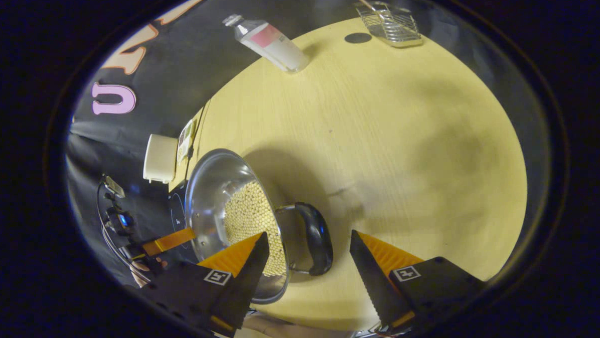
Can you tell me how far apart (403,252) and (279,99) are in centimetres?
31.2

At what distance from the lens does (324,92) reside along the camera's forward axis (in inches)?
8.87

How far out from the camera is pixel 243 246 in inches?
4.39

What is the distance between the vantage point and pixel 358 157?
0.186 meters

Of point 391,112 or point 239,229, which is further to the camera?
point 239,229

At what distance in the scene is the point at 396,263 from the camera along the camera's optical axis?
2.87 inches

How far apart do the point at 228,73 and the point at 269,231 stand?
51.5cm

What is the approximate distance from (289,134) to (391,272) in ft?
0.778

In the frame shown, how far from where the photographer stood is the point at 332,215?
7.56 inches

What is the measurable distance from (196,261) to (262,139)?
16.53 inches

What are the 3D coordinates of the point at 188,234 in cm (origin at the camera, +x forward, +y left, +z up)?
(25.4, 24.0, -15.7)

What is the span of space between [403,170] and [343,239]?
120 mm

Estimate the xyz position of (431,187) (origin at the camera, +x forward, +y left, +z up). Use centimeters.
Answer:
(13.4, -14.5, -2.3)

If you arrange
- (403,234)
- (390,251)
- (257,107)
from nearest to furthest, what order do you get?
1. (390,251)
2. (403,234)
3. (257,107)

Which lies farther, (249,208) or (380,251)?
(249,208)

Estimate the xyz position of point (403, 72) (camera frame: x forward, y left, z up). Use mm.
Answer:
(158, -149, 164)

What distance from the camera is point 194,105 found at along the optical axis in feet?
1.579

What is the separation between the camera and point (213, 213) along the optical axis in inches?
11.89

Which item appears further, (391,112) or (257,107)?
(257,107)

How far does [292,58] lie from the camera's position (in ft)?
0.734

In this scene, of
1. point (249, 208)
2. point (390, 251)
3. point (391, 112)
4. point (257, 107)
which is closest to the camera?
point (390, 251)

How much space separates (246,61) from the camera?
1.178ft

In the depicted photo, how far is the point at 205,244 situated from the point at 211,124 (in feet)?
1.229
